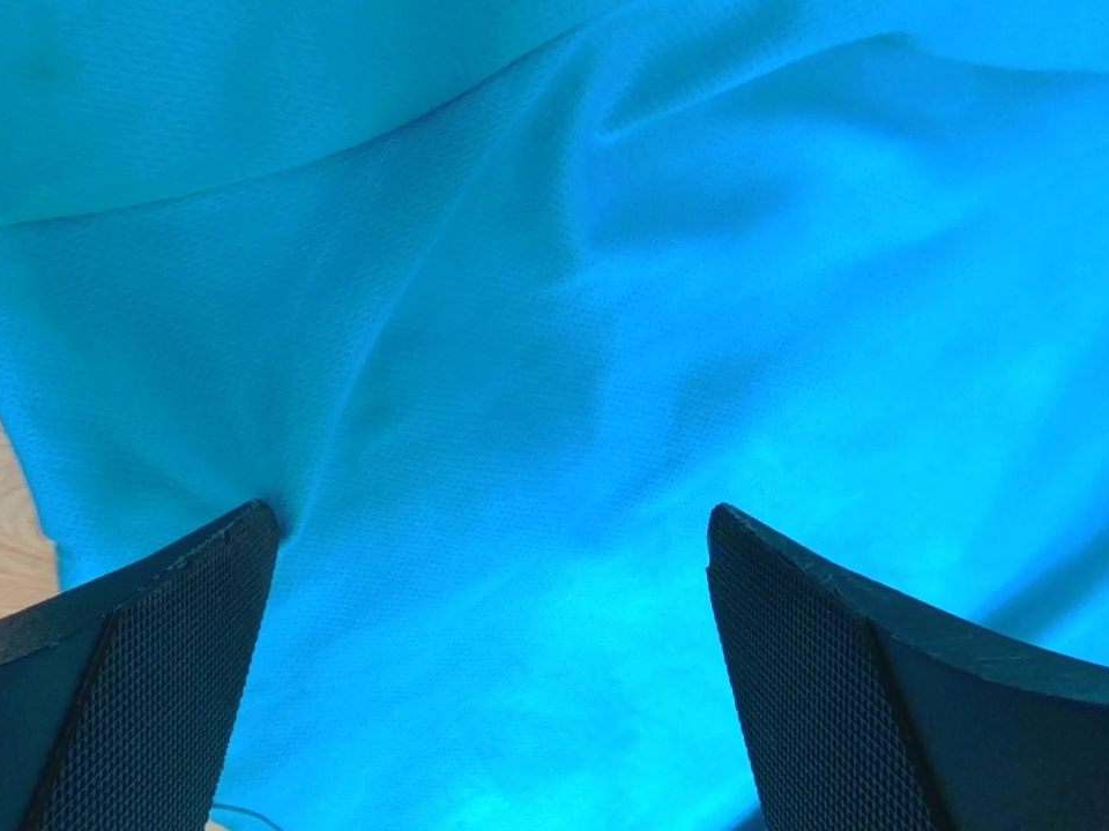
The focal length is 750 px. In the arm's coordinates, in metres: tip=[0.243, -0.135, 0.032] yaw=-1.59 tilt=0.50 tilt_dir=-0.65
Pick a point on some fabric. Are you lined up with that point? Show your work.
Fabric: at (506, 278)
Where the gripper would land: (456, 456)
Error right in the picture: about 0.011 m
Error up in the picture: about 0.041 m
Picture right, in the arm's axes = (cos(yaw), sin(yaw)) = (cos(-1.59), sin(-1.59)) = (-0.019, -1.000)
Picture up, in the arm's axes = (-sin(yaw), cos(yaw)) = (1.000, -0.019)
Move = error right * picture right + error up * picture up = 0.011 * (-0.019, -1.000) + 0.041 * (1.000, -0.019) = (0.041, -0.012) m
Goal = tip + move = (0.243, -0.135) + (0.041, -0.012) = (0.284, -0.147) m
Distance to move = sqrt(0.041^2 + (-0.012)^2) = 0.043 m
Lined up (within 0.02 m)? 0.043 >= 0.02, so no
